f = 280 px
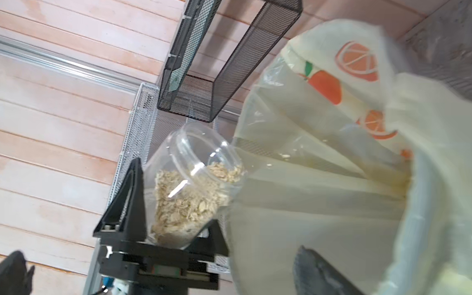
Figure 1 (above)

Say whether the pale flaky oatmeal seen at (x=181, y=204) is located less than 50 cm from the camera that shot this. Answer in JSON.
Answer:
{"value": true}
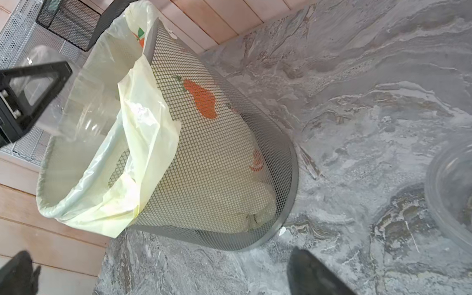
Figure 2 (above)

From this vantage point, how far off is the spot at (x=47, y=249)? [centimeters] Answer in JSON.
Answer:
{"value_cm": 64.2}
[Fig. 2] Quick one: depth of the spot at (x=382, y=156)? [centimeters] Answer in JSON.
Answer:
{"value_cm": 37.6}
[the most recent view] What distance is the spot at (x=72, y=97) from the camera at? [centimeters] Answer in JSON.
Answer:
{"value_cm": 38.5}
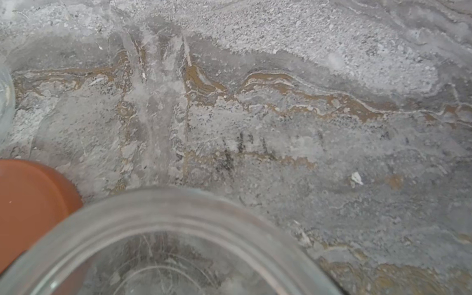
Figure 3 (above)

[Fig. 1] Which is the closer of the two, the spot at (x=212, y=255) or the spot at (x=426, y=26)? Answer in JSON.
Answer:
{"value": "spot at (x=212, y=255)"}
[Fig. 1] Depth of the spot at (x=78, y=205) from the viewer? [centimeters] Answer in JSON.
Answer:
{"value_cm": 59.7}
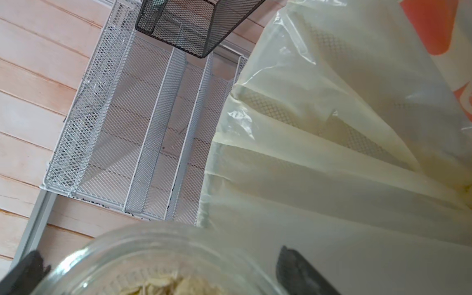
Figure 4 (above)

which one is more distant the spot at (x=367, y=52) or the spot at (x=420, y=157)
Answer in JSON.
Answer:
{"value": "spot at (x=420, y=157)"}
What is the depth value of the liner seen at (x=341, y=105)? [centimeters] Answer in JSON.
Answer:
{"value_cm": 25.6}
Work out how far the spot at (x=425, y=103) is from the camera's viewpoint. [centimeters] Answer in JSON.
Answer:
{"value_cm": 26.2}
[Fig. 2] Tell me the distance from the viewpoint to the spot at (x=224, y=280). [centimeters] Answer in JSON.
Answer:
{"value_cm": 45.3}
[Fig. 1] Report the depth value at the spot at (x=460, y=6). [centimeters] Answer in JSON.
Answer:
{"value_cm": 49.2}
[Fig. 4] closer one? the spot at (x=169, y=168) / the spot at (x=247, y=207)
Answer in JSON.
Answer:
{"value": "spot at (x=247, y=207)"}
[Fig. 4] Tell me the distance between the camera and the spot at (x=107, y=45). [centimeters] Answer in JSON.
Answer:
{"value_cm": 42.9}
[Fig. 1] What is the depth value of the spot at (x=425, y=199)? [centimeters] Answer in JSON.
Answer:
{"value_cm": 16.7}
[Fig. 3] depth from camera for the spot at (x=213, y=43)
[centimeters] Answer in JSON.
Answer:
{"value_cm": 19.1}
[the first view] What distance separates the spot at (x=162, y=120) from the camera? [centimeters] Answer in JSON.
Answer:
{"value_cm": 66.7}
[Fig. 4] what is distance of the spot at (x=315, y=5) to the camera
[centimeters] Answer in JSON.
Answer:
{"value_cm": 21.1}
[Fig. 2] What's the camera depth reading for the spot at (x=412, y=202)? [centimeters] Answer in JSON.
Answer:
{"value_cm": 34.6}
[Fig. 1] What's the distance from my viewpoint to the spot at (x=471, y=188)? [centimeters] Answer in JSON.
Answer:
{"value_cm": 15.7}
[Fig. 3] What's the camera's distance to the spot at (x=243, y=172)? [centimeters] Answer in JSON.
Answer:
{"value_cm": 17.2}
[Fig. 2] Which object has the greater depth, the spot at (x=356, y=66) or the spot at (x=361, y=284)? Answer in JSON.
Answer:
{"value": "spot at (x=356, y=66)"}
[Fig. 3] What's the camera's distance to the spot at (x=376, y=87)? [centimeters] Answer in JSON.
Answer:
{"value_cm": 20.6}
